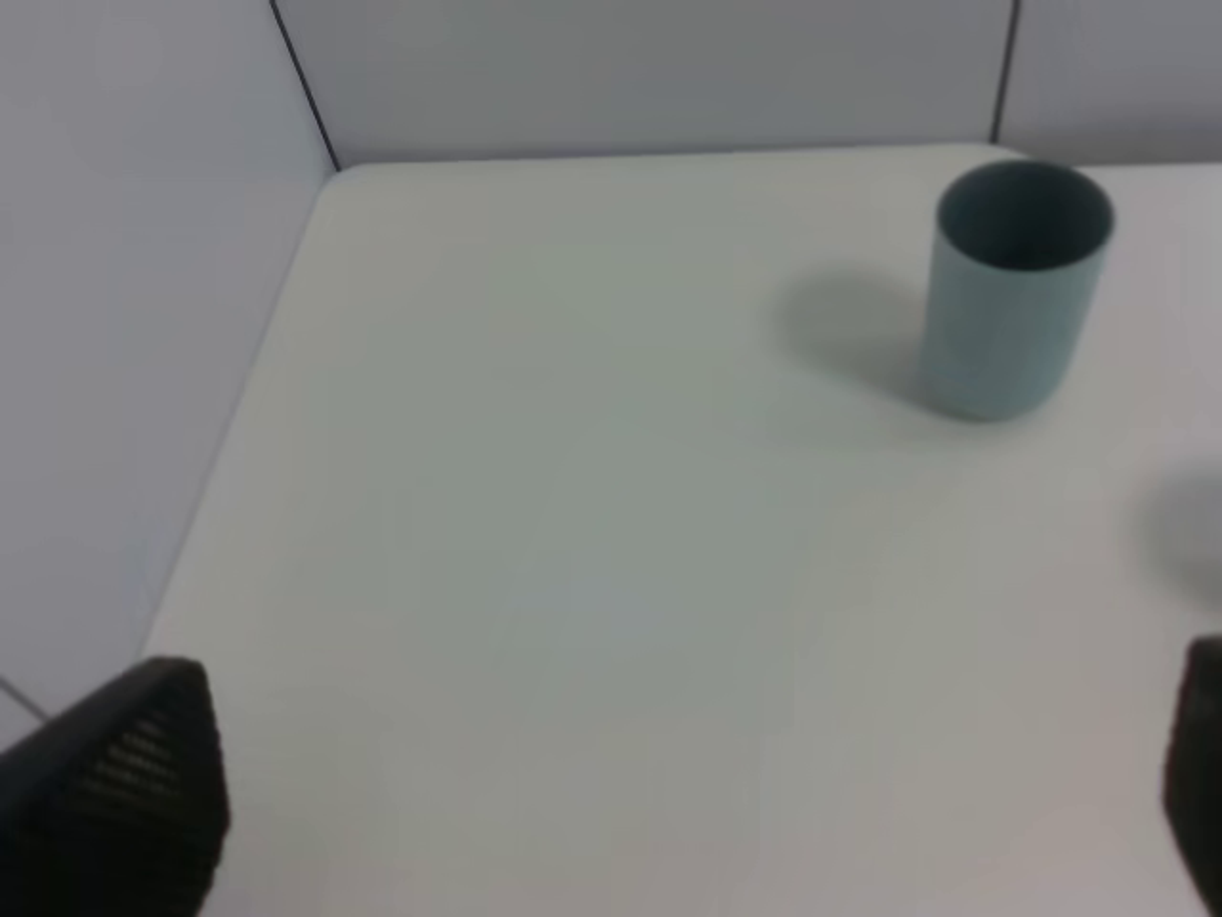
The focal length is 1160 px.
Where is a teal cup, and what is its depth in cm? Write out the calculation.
Pixel: (1024, 228)
Edges: (1001, 419), (1032, 162)
Span in pixels = sqrt((1032 - 1001)**2 + (419 - 162)**2) = 259 px
Actual span ~ 10.9 cm
Distance = focal length * actual span / span in pixels = 1160 * 10.9 / 259 = 48.8 cm
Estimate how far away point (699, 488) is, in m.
0.511
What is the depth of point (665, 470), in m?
0.520
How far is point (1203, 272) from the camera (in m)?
0.557
